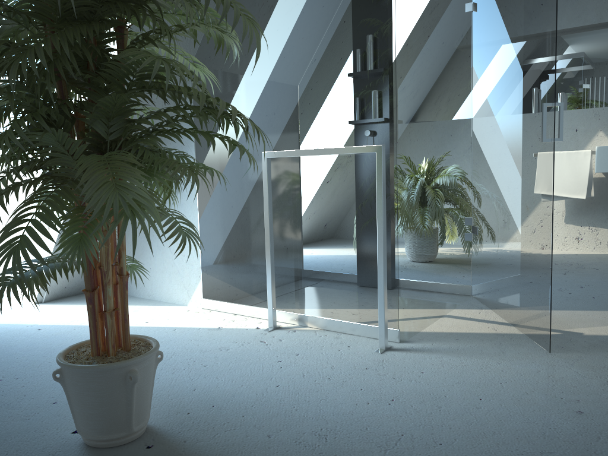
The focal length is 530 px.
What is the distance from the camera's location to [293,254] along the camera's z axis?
261cm

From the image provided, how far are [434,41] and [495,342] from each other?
5.91 feet

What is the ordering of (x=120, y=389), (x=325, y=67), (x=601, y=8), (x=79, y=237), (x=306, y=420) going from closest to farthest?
(x=79, y=237)
(x=120, y=389)
(x=306, y=420)
(x=325, y=67)
(x=601, y=8)

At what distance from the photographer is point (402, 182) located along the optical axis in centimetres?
331

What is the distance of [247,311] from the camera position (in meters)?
2.81

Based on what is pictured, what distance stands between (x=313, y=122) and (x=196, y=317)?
1.21 meters

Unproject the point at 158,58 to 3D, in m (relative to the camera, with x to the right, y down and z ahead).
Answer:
(-0.32, -0.37, 1.15)

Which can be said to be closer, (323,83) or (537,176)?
(537,176)

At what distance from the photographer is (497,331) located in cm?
244

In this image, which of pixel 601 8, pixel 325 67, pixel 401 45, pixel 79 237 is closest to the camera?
pixel 79 237

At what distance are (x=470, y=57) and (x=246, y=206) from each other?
1.53 m

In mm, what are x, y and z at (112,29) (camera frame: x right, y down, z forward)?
(-926, -957, 2546)

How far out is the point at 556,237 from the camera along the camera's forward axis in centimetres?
470

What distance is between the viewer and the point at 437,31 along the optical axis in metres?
3.09

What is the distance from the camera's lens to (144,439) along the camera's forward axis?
5.04 feet

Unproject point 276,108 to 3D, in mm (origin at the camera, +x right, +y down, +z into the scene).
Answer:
(-135, -582, 2575)

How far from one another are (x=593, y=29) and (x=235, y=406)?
14.6 ft

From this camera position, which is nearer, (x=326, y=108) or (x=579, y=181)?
(x=326, y=108)

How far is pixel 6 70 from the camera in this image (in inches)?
49.1

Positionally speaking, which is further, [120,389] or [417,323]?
[417,323]

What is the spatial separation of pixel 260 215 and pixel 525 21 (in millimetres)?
1503

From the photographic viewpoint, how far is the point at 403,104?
3258mm

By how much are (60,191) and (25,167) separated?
0.23 meters
